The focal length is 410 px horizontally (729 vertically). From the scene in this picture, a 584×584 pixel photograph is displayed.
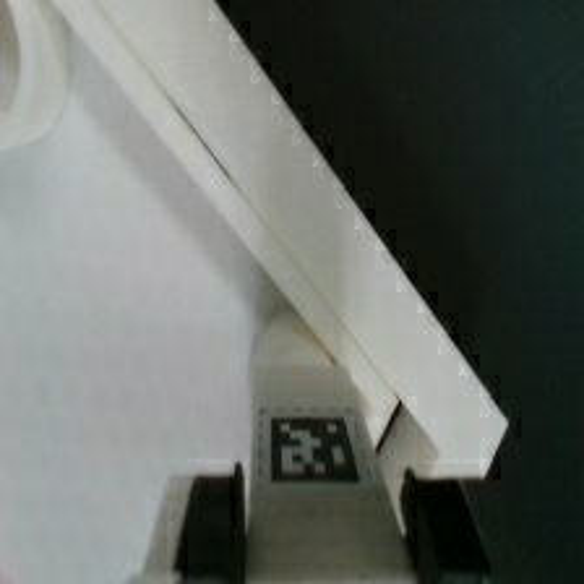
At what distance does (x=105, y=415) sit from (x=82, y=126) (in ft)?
0.20

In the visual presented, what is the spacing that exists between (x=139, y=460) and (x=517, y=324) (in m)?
0.16

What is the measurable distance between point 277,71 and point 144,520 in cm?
11.3

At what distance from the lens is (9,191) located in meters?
0.14

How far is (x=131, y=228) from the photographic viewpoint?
14.9 cm

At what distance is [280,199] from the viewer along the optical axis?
0.420ft

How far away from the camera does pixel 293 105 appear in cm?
15.3

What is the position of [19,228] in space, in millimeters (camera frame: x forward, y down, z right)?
(144, -12, -96)

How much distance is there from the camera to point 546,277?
0.586 ft

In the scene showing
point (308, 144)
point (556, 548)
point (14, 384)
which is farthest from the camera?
point (556, 548)

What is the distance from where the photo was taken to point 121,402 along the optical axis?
15.9 centimetres

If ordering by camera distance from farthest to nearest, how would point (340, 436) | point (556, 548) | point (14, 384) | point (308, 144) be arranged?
1. point (556, 548)
2. point (14, 384)
3. point (308, 144)
4. point (340, 436)

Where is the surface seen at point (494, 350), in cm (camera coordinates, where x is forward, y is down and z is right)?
(18.0, 1.5, 8.6)

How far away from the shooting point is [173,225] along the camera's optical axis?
0.15 meters

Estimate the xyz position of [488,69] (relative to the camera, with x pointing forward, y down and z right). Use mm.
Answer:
(162, -48, 75)

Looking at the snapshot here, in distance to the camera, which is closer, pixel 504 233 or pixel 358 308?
pixel 358 308

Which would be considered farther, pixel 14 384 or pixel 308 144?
pixel 14 384

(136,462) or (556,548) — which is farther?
(556,548)

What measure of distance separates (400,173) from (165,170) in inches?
3.51

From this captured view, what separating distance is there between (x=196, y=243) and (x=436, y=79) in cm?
9.8

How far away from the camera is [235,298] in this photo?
15.8 centimetres

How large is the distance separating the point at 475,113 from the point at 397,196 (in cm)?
3.6

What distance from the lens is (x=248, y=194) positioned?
12.7cm
